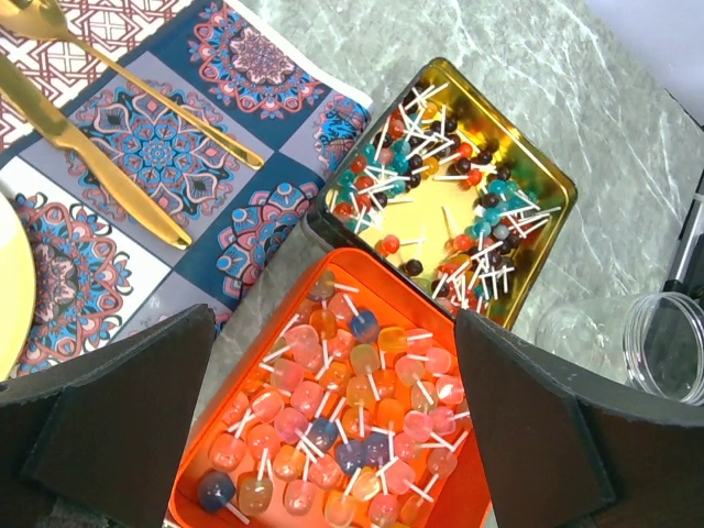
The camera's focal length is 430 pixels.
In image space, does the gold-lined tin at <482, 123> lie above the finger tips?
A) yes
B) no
A) yes
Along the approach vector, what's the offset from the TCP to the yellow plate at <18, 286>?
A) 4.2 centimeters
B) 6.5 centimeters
B) 6.5 centimeters
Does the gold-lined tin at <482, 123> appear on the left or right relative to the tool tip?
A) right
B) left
A) right
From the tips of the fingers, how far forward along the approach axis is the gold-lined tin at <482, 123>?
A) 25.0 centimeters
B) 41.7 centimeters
A) 25.0 centimeters
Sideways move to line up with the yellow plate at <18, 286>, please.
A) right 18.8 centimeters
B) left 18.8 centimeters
B) left 18.8 centimeters
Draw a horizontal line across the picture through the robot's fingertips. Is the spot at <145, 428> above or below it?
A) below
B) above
A) below
